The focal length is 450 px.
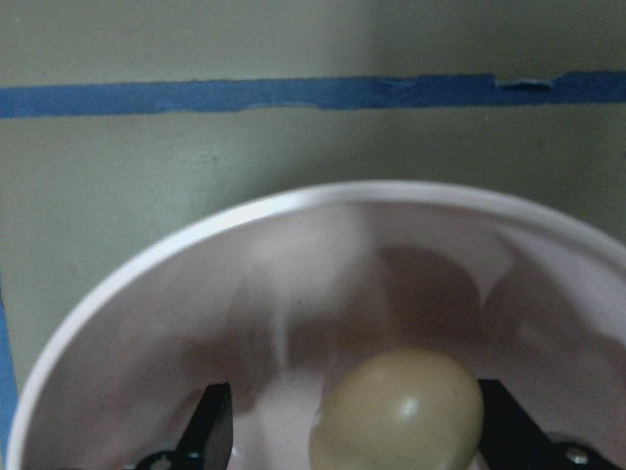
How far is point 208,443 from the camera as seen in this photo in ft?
0.388

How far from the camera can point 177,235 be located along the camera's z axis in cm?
15.3

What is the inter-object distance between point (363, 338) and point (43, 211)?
11.7 centimetres

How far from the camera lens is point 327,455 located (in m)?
0.134

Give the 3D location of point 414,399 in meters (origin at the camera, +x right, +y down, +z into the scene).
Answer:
(0.028, 0.046, 0.128)

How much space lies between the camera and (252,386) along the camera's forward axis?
6.17 inches

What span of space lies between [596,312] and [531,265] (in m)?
0.029

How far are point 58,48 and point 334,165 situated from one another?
0.096m

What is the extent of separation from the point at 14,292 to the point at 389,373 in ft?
0.432

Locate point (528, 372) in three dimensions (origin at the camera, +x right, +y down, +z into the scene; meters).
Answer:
(0.075, 0.048, 0.159)

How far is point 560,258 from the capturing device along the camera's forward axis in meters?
0.152

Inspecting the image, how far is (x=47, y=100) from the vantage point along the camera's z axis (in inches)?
5.79

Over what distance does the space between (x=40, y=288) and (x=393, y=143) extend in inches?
5.18

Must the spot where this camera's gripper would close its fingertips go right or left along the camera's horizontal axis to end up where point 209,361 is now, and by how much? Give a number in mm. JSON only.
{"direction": "left", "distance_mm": 49}

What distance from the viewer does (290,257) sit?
0.149m

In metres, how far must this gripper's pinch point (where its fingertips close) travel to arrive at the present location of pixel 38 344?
0.113

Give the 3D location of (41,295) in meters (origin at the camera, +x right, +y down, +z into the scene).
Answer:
(-0.096, 0.021, 0.159)

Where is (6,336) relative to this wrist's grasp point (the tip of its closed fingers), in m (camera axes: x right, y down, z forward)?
(-0.123, -0.022, 0.002)

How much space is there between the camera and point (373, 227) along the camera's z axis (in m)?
0.147

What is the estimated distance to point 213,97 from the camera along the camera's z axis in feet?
0.480

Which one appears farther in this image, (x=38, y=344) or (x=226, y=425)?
(x=38, y=344)

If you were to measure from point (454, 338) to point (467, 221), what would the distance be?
1.62 inches
